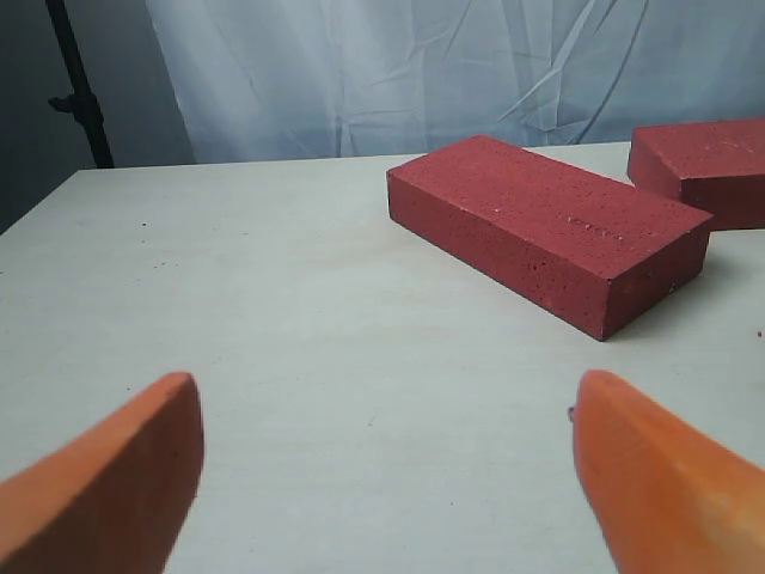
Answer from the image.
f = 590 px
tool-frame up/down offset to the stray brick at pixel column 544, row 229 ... 5.7 centimetres down
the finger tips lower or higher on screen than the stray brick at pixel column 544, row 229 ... lower
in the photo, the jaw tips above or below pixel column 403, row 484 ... above
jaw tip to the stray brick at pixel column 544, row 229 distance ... 33.5 centimetres
